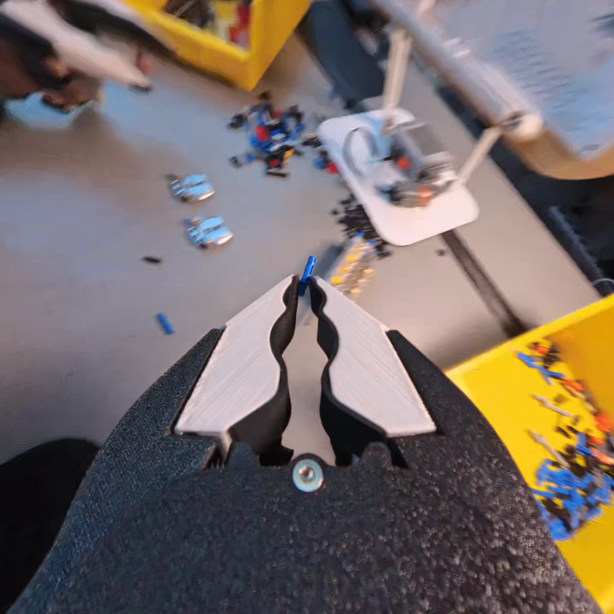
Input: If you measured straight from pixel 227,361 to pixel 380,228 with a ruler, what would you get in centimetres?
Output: 31.0
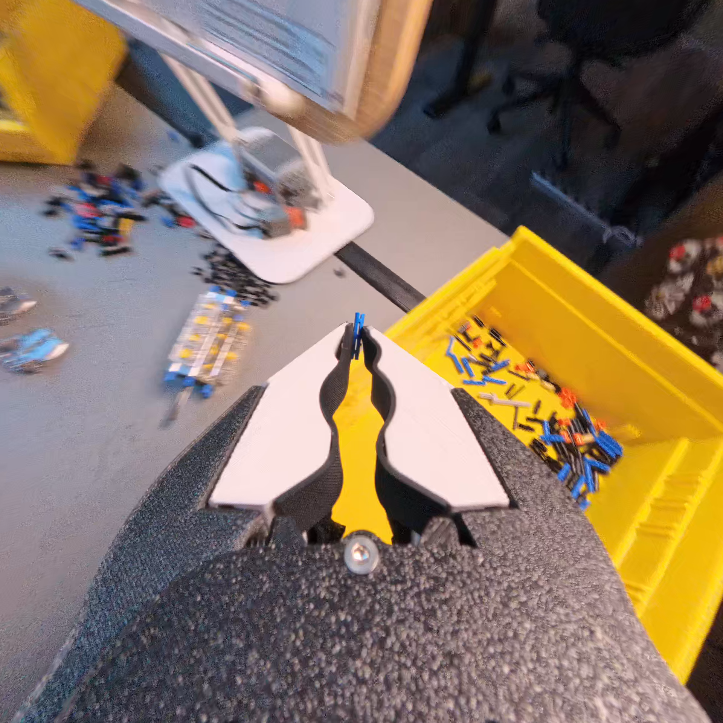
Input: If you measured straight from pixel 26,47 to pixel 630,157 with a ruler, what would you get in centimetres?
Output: 226.4
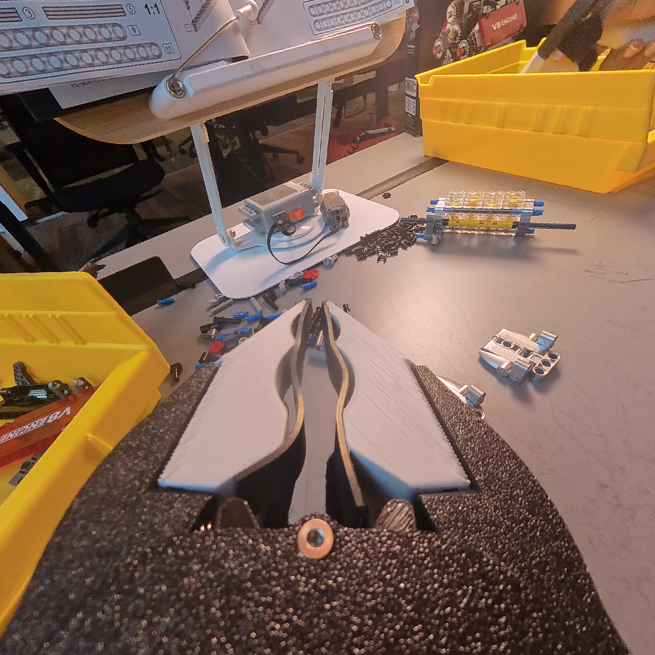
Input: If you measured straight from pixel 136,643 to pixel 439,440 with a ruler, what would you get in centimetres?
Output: 6.3
